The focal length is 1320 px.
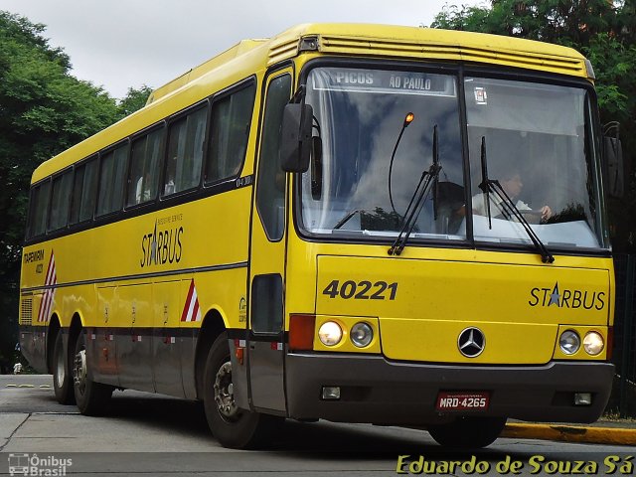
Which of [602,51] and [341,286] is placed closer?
[341,286]

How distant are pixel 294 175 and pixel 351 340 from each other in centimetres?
137

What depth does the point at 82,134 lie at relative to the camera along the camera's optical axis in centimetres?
4347

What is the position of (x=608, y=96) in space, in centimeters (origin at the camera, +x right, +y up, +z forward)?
(560, 273, 2547)

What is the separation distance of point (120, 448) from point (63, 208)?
811 centimetres

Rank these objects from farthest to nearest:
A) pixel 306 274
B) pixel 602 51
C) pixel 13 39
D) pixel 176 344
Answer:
pixel 13 39 → pixel 602 51 → pixel 176 344 → pixel 306 274

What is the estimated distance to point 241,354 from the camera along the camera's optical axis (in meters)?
11.1

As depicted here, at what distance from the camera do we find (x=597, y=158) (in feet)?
36.5

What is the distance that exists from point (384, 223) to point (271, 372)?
58.5 inches

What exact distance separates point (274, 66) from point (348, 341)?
255 centimetres

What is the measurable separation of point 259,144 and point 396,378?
2463 mm

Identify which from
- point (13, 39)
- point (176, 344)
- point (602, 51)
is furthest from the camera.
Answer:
point (13, 39)

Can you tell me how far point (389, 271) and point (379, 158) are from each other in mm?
926

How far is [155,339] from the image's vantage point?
13945 mm

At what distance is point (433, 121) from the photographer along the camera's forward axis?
10641 millimetres

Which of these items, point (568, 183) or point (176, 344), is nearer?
point (568, 183)

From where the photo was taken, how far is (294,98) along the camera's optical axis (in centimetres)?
1052

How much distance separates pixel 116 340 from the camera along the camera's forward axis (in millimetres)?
15547

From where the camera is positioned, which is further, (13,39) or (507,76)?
(13,39)

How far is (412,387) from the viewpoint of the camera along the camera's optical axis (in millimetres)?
10234

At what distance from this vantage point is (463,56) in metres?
10.9

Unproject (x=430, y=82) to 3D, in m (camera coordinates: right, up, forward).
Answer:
(0.92, 1.27, 10.75)

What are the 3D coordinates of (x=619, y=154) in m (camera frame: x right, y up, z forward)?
(2.58, 0.72, 11.31)
